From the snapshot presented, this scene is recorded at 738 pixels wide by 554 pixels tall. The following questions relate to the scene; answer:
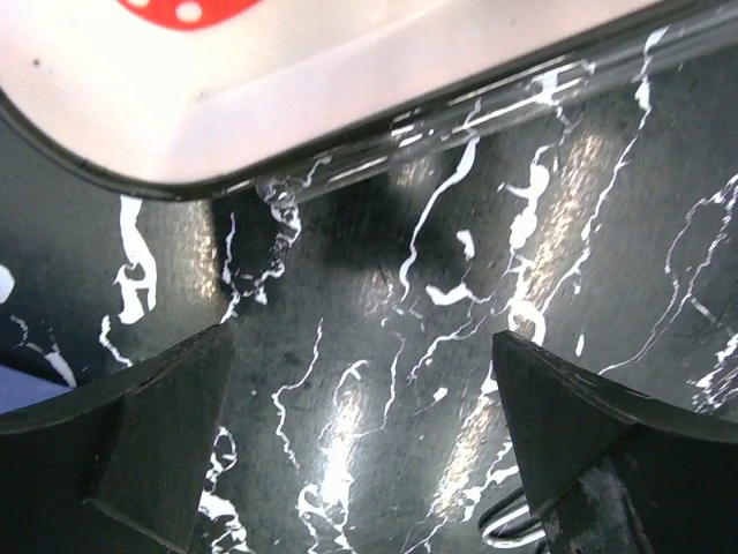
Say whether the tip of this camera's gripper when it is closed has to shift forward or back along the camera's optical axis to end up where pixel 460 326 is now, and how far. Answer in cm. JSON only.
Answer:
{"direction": "forward", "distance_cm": 2.1}

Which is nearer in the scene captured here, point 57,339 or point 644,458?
point 644,458

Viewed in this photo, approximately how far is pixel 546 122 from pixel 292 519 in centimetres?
20.7

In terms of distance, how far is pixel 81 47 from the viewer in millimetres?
108

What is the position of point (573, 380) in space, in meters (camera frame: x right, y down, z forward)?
(0.045, 0.022, 0.098)

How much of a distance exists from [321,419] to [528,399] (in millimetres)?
98

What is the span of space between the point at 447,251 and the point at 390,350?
1.79 inches

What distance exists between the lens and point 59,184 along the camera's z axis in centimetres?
13.3

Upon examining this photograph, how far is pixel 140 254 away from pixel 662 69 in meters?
0.170

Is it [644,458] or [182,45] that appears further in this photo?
[182,45]

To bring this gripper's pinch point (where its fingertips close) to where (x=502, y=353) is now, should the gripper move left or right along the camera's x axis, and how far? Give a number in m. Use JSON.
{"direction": "right", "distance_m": 0.043}

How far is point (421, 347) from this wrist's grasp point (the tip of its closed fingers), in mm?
33

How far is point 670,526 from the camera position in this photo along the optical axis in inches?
2.62

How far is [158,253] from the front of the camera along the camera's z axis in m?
0.146

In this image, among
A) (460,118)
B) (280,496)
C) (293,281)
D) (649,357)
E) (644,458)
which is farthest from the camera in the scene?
(280,496)

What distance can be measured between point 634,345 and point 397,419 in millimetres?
102

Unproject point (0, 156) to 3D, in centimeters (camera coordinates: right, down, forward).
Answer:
(-10.6, -3.6, 12.8)

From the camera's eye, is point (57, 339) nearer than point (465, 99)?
No

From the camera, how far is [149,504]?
0.091 meters

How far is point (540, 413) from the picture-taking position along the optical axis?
0.110m

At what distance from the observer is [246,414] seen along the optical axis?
0.603 feet

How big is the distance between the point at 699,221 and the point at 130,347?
0.208m

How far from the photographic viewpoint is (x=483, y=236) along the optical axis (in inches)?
6.01

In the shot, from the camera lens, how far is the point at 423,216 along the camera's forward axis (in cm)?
14.7

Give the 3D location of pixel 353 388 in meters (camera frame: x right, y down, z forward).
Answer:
(-0.007, 0.043, 0.181)

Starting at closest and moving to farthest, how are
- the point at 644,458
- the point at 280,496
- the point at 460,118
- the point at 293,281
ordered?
the point at 644,458
the point at 460,118
the point at 293,281
the point at 280,496

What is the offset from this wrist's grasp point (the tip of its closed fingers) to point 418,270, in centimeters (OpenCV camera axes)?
(1.8, -2.3, 0.8)
